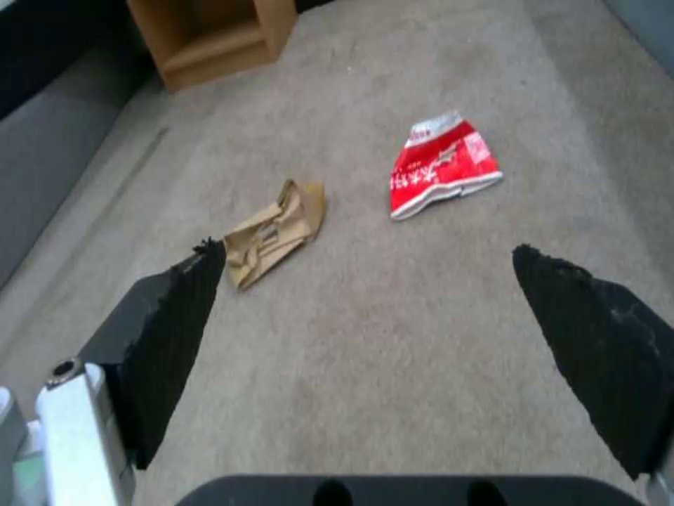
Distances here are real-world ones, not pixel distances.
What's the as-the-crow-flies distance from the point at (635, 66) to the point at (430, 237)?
16.8 inches

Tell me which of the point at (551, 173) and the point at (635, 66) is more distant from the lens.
the point at (635, 66)

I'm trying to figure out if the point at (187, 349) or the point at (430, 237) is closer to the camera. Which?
the point at (187, 349)

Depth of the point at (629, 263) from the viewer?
14.9 inches

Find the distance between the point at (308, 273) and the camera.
20.0 inches

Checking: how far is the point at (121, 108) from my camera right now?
45.7 inches

